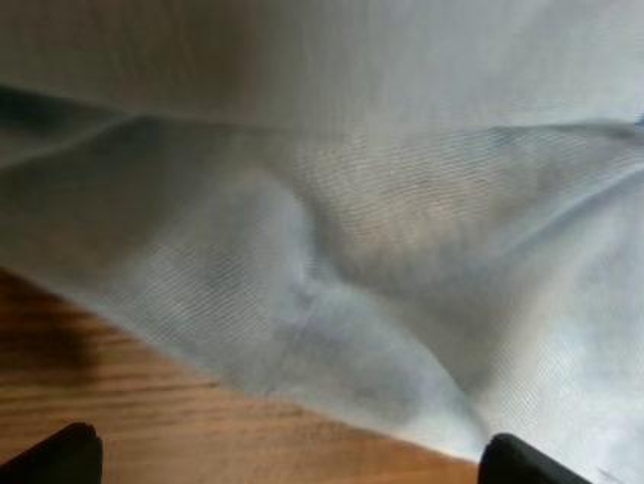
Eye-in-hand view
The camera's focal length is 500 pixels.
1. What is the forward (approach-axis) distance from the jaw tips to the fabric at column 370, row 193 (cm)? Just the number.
2.5
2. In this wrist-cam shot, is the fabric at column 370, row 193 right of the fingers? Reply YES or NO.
YES
